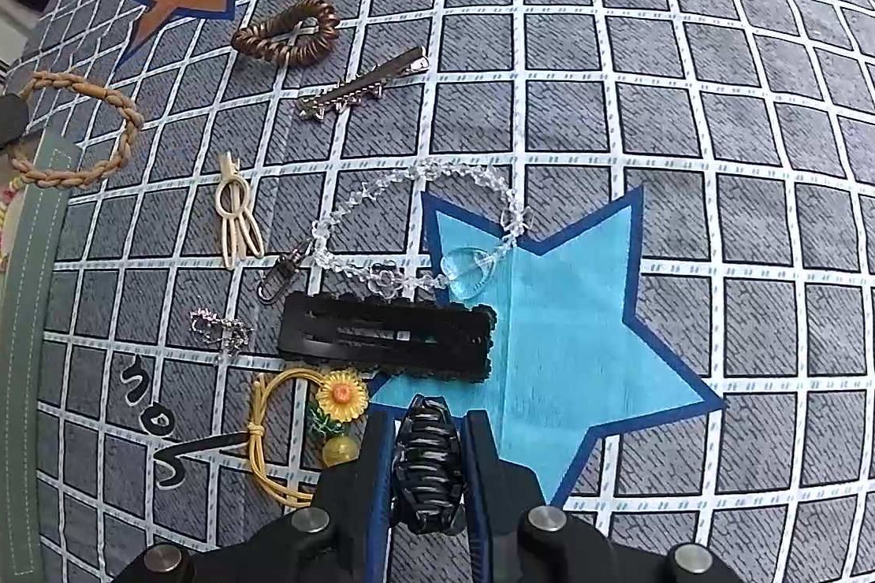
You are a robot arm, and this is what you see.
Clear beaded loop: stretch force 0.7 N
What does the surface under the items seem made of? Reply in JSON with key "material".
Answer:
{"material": "fabric"}
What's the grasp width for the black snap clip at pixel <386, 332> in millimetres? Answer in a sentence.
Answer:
My estimate is 26mm.
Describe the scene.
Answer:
Several hair accessories and a beaded loop are spread over a grey fabric with a white grid and star shapes. A black gripper reaches in from the bottom, holding a dark ridged item between its jaws.
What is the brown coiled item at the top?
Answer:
A spiral hair tie
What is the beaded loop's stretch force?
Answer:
The clear beaded loop's stretch force is 0.7 N.
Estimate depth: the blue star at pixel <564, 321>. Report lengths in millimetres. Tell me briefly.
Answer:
169mm, roughly.
